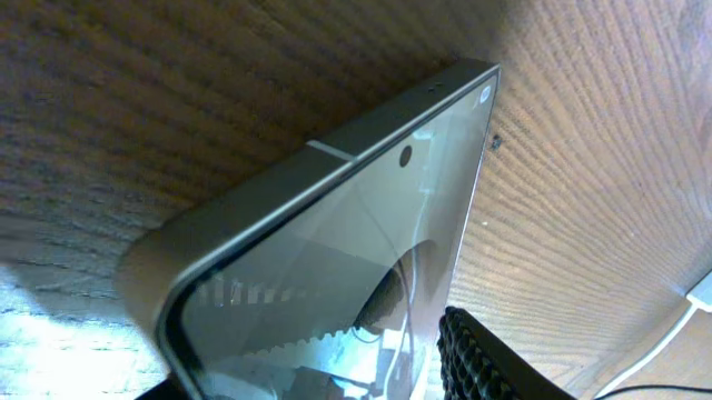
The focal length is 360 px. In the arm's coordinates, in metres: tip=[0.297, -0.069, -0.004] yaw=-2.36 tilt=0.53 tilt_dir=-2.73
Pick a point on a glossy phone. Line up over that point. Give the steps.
Glossy phone: pixel (335, 256)
Spot straight below the gripper: (355, 328)
Error right in the image ≈ -0.006 m
Error up in the image ≈ 0.033 m
Image right, in the arm's axes = (cos(yaw), sin(yaw)) = (cos(-2.36), sin(-2.36)) = (-0.710, -0.704)
Image up, in the arm's axes = (-sin(yaw), cos(yaw)) = (0.704, -0.710)
Move = error right × image right + error up × image up = -0.006 × (-0.710, -0.704) + 0.033 × (0.704, -0.710) = (0.027, -0.019) m
New position = tip + move = (0.297, -0.069) + (0.027, -0.019) = (0.324, -0.088) m
Length of the move = √(0.027² + (-0.019)²) = 0.033 m
Already lined up (within 0.02 m)? 0.033 ≥ 0.02, so no
